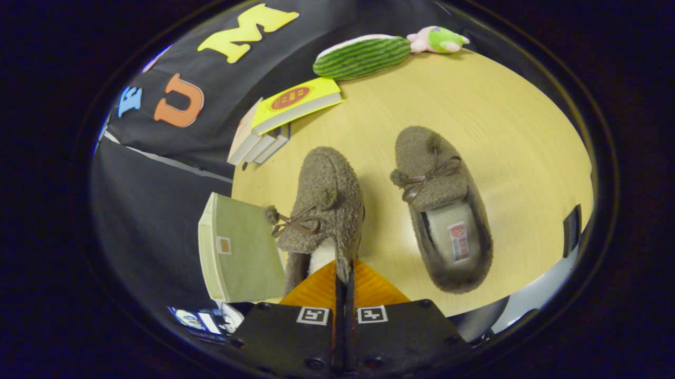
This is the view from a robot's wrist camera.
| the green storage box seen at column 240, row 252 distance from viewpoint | 288 millimeters |
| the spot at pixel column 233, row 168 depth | 971 millimeters |
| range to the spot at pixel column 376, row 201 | 282 millimeters |
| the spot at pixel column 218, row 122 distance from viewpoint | 624 millimeters |
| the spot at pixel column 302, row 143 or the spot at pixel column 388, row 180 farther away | the spot at pixel column 302, row 143 |
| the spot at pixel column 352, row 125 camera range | 363 millimeters |
